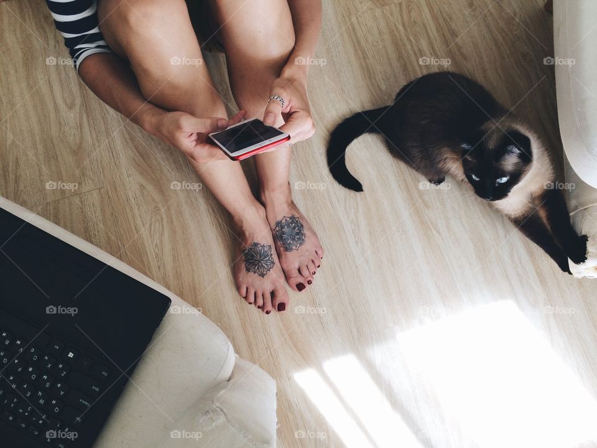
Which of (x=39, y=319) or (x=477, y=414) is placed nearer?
(x=39, y=319)

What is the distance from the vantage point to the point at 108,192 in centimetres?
115

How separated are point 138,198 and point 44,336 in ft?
1.88

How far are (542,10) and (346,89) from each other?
631 mm

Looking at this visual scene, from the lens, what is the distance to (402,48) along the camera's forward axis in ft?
4.03

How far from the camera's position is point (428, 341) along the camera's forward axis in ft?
3.51

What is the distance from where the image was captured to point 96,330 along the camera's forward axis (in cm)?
66

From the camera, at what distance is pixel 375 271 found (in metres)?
1.11

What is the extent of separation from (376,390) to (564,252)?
0.56m

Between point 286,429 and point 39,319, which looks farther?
point 286,429

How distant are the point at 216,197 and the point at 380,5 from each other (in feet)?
2.47

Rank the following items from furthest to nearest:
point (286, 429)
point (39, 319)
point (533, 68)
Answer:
point (533, 68) > point (286, 429) > point (39, 319)

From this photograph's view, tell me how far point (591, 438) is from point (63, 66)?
1689mm

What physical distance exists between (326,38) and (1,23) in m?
0.96

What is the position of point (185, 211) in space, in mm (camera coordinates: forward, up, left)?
(1145, 34, 304)

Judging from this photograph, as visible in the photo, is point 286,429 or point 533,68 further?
point 533,68

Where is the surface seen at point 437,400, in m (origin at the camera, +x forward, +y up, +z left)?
(1.04, -0.43, -0.34)

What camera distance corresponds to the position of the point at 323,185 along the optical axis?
116 centimetres

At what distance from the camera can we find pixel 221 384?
69 centimetres

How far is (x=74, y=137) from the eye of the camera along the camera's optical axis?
119 cm

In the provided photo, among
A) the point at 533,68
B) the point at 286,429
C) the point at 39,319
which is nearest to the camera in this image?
the point at 39,319

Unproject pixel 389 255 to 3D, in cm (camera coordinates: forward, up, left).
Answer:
(112, -8, -24)

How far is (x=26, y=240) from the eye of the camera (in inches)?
26.9
